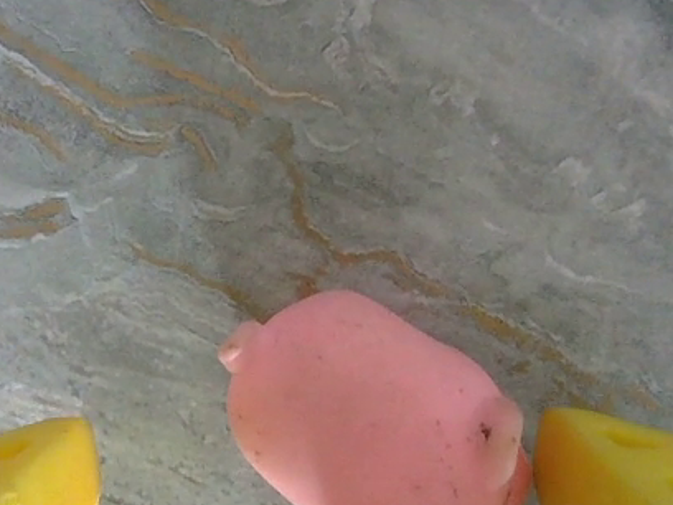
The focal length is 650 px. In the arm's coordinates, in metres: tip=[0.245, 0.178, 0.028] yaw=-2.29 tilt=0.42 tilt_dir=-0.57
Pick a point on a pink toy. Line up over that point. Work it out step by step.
Pink toy: pixel (381, 431)
Where the gripper would land: (316, 444)
Offset right in the image ≈ 0.009 m
Offset up in the image ≈ 0.004 m
Image right, in the arm's axes = (cos(yaw), sin(yaw)) = (cos(-2.29), sin(-2.29)) = (-0.659, -0.752)
Image up, in the arm's axes = (-sin(yaw), cos(yaw)) = (0.752, -0.659)
Move = offset right × image right + offset up × image up = 0.009 × (-0.659, -0.752) + 0.004 × (0.752, -0.659) = (-0.003, -0.009) m
Goal = tip + move = (0.245, 0.178) + (-0.003, -0.009) = (0.242, 0.169) m
Distance to move = √((-0.003)² + (-0.009)²) = 0.009 m
Lined up before the move (within 0.02 m)? 0.009 < 0.02, so yes
